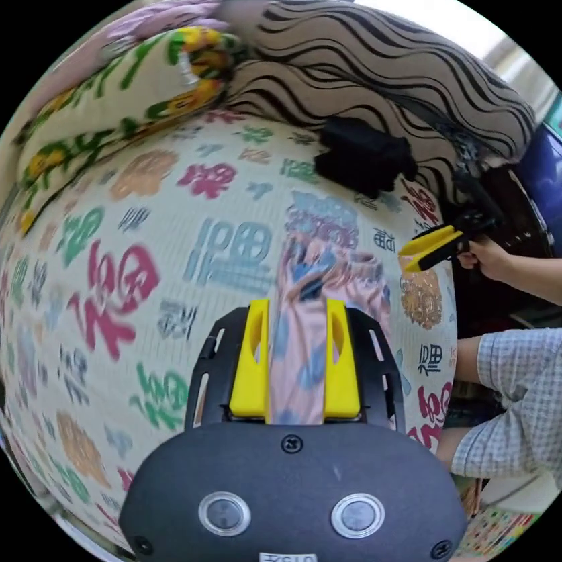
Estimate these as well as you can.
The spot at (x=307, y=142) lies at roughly 0.576 m from the camera.
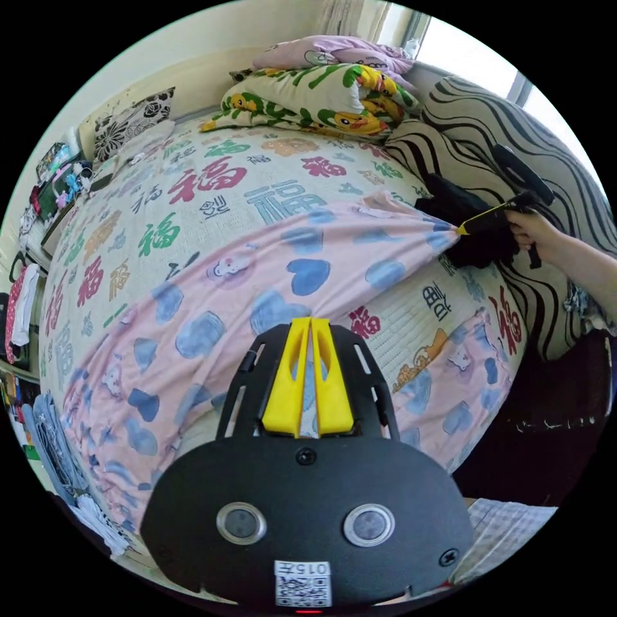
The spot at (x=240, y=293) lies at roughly 0.280 m from the camera.
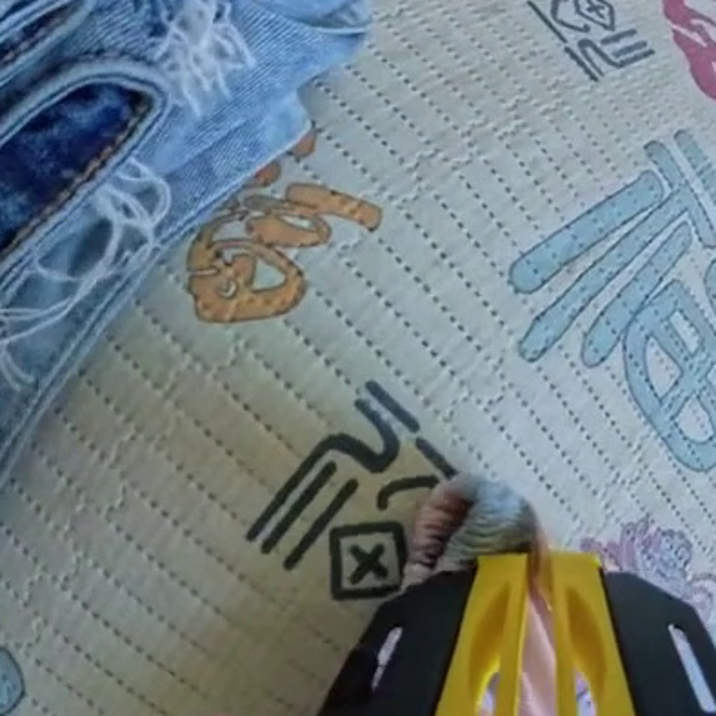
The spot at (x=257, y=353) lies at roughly 0.189 m from the camera.
